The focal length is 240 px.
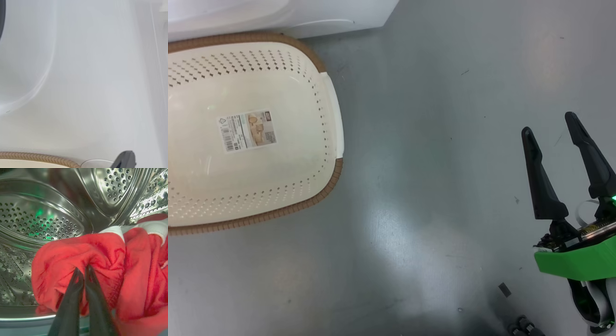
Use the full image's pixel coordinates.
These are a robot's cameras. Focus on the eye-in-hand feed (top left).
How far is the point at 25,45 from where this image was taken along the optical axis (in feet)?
1.141

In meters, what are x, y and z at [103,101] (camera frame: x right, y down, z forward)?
(0.023, 0.021, 0.322)

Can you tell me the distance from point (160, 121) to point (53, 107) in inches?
5.84

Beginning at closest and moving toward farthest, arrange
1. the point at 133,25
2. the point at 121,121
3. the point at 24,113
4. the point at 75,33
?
the point at 133,25
the point at 75,33
the point at 121,121
the point at 24,113

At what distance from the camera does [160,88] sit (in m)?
0.318

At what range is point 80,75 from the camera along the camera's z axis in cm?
31.3

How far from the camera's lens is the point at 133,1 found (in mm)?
239

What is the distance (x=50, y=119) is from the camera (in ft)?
1.274

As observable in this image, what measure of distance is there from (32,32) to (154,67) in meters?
0.146

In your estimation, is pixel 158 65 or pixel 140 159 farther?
pixel 140 159

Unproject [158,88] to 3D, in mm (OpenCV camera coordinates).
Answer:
(94, 2, 313)

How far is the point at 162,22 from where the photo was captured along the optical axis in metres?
0.333

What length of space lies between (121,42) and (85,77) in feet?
0.228

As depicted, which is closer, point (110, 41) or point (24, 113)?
point (110, 41)

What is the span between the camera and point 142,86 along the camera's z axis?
282 millimetres

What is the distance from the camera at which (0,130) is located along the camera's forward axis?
0.458m

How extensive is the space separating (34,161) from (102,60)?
26.2 cm
